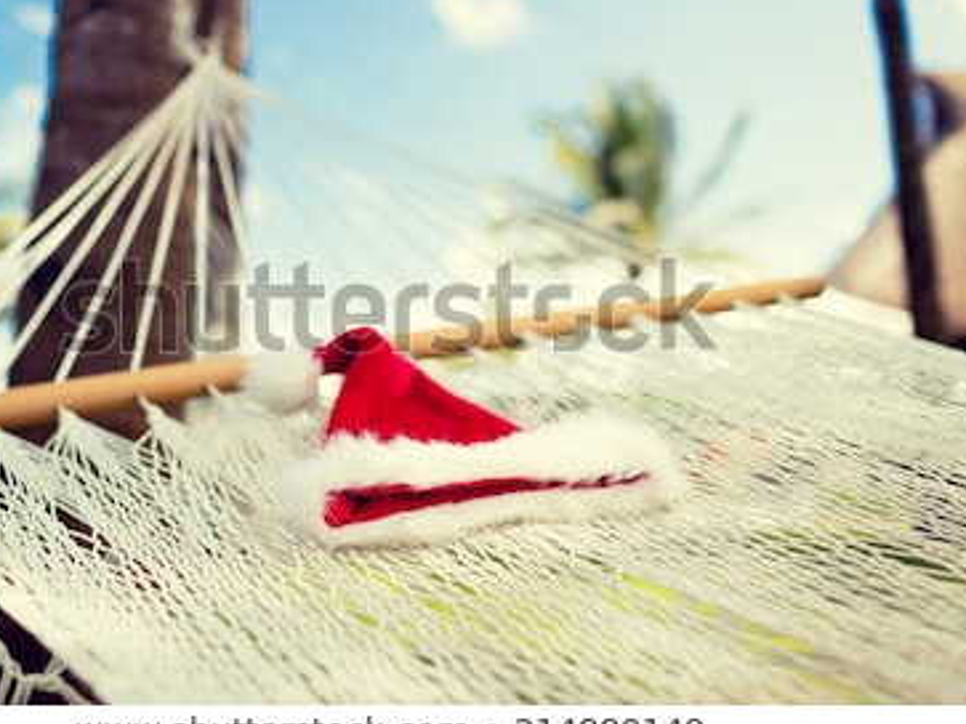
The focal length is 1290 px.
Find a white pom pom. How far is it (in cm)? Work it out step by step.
Pixel: (283, 381)
Endpoints: (243, 381), (318, 381)
Size in pixels = 318 - 243 = 75 px
Physical size ≈ 6.2 cm
Distance from the camera = focal length * physical size / size in pixels = 1290 * 6.2 / 75 = 106.6 cm
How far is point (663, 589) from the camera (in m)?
0.80
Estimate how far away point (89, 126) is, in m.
1.50
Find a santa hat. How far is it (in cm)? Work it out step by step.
Pixel: (448, 456)
Endpoints: (251, 392), (682, 488)
Size in pixels = sqrt((682 - 251)^2 + (488 - 392)^2) = 442 px
Physical size ≈ 31.5 cm
Distance from the camera = focal length * physical size / size in pixels = 1290 * 31.5 / 442 = 91.9 cm
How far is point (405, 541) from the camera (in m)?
0.87
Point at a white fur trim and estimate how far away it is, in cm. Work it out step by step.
Pixel: (490, 461)
Endpoints: (288, 499), (677, 467)
Size in pixels = sqrt((677 - 288)^2 + (499 - 467)^2) = 390 px
Physical size ≈ 27.7 cm
Distance from the camera = focal length * physical size / size in pixels = 1290 * 27.7 / 390 = 91.6 cm
